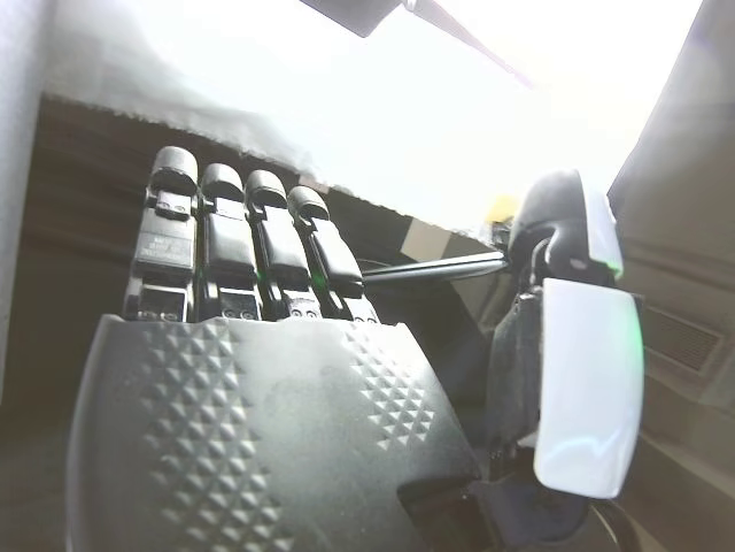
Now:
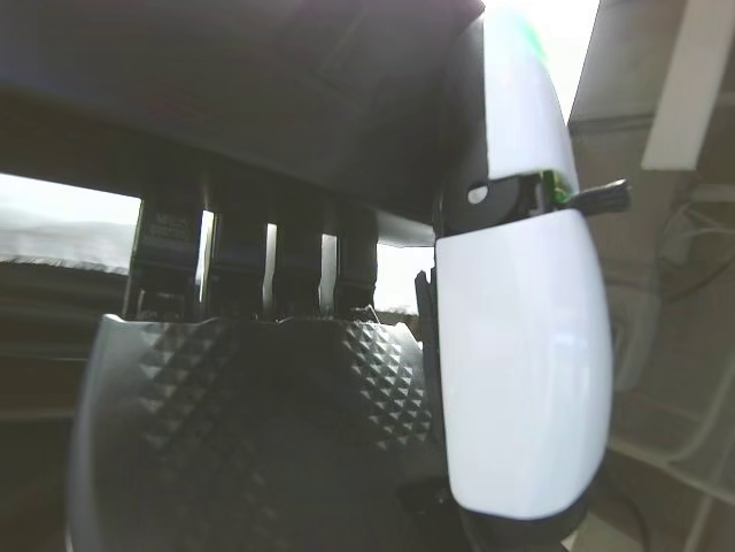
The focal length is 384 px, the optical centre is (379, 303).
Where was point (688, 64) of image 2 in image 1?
out of view
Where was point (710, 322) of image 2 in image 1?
out of view
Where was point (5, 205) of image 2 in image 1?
[190, 89]
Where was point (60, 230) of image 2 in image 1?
[219, 114]
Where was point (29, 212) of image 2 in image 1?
[203, 97]
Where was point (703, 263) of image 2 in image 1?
out of view
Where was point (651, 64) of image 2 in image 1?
out of view
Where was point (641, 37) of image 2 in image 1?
out of view
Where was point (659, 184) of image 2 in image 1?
out of view
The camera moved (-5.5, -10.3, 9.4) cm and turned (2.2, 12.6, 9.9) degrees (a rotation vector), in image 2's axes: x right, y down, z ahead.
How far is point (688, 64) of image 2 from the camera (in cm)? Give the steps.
In image 1: out of view, so can't triangulate
Depth by eye ≈ 164.4 cm
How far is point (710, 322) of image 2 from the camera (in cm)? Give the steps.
In image 1: out of view, so can't triangulate
Depth by eye ≈ 166.9 cm
